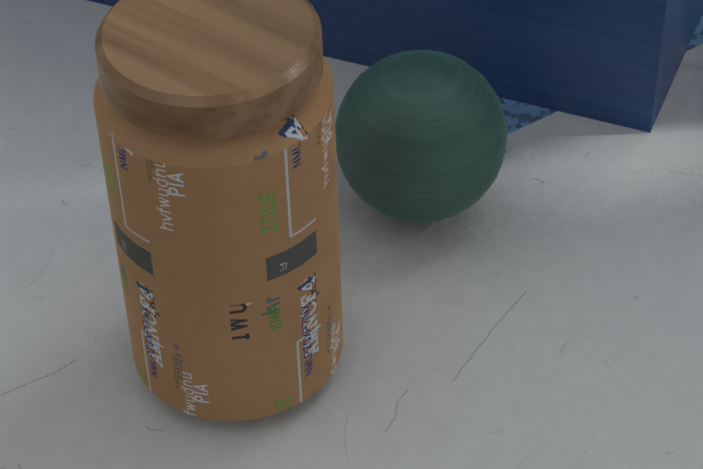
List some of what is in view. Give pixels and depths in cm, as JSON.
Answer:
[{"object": "jar", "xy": [222, 199], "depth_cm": 46.2}]

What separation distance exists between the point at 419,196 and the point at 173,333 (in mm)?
102

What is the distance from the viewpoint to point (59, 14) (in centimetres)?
68.2

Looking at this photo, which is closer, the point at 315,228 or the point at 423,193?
the point at 315,228

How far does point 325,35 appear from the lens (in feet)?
2.14

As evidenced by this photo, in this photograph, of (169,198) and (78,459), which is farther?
(78,459)

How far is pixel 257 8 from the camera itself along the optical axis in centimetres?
47.0

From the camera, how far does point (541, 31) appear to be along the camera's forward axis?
2.008ft

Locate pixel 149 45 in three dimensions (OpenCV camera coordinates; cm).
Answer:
(-5.3, -4.9, 45.9)

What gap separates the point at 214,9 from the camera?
47.0 centimetres

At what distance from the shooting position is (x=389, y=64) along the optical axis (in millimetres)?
567

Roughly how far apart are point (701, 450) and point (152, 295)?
0.548 feet

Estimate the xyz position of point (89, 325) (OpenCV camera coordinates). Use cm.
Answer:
(-8.3, 2.9, 56.1)

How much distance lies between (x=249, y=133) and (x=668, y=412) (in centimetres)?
16.4

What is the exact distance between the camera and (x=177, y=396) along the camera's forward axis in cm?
52.2

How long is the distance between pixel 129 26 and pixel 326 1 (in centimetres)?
18.5

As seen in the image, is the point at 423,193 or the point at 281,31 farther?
the point at 423,193

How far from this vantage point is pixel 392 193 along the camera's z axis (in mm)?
562
